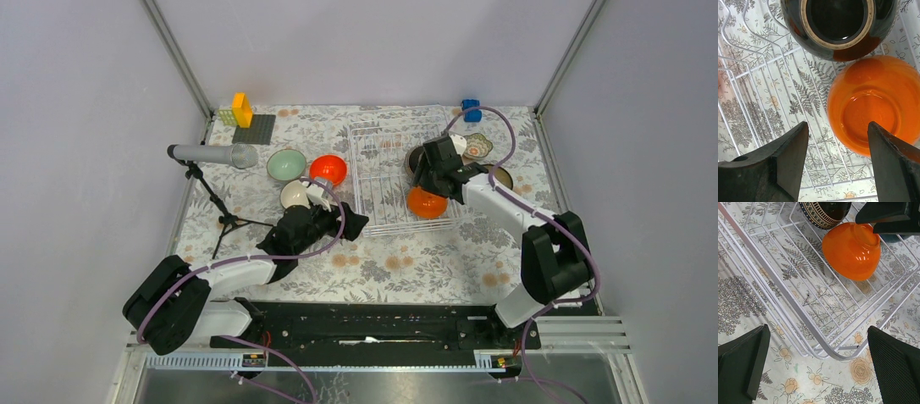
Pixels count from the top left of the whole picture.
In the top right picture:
Operator: What lateral offset separates the orange bowl @ (x=885, y=97) from the gripper's fingertips? Tell me briefly.
Robot: 4 cm right or so.
Operator: How much reach is still needed along the approach axis to get level with the orange bowl @ (x=885, y=97)? Tell me briefly.
Robot: 2 cm or so.
